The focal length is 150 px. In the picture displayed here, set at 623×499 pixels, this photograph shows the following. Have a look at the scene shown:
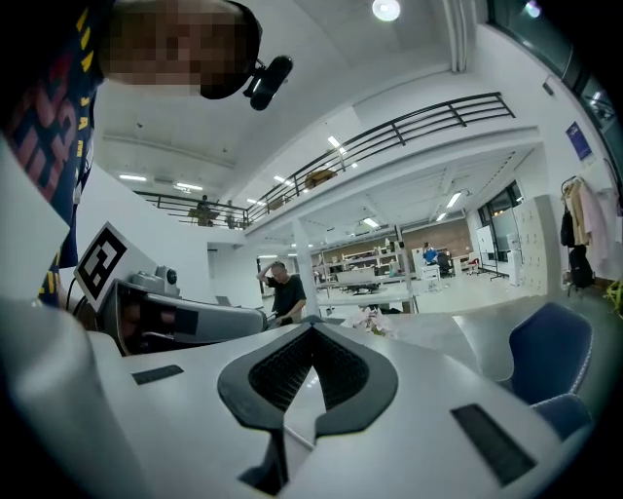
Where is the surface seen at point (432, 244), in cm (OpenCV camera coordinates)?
(507.7, -35.5, 519.3)

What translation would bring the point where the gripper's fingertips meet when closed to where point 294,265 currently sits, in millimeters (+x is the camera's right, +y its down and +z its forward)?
(-888, 602, 7178)

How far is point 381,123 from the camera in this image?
8.043 ft

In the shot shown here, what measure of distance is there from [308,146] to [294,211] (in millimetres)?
3120

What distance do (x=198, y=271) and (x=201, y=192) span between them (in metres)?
6.412

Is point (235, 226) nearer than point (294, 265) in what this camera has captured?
Yes

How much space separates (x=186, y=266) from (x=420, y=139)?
4647 millimetres

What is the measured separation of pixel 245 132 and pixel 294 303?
5376mm

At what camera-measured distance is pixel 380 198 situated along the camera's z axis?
11.423ft

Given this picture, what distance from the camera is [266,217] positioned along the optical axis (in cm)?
400.7

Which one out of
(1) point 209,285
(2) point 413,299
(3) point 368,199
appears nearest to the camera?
(2) point 413,299

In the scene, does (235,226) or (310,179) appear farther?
(235,226)

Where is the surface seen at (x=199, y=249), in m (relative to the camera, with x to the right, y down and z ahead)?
(-2.212, -0.050, 2.460)

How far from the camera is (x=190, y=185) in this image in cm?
548.8

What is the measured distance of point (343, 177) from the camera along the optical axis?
2.586 meters

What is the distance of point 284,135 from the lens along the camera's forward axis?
12.128 ft

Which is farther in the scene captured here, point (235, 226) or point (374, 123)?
point (235, 226)

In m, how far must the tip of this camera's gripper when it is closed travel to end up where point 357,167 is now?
2.948

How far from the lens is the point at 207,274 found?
8.109 ft

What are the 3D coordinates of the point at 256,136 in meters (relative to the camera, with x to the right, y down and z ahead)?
(-1.893, -3.920, 4.058)

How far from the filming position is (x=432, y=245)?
17.023 feet

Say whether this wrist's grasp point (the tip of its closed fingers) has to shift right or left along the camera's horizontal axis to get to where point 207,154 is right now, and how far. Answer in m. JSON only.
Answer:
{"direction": "left", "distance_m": 3.936}

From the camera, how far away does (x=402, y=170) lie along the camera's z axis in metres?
2.041

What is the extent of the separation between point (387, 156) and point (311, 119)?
8.416 ft

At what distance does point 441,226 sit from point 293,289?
21.724ft

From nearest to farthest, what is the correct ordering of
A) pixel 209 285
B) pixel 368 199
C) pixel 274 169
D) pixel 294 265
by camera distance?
1. pixel 209 285
2. pixel 368 199
3. pixel 274 169
4. pixel 294 265

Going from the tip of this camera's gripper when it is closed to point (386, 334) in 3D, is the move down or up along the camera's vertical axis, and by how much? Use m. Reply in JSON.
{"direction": "down", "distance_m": 0.215}
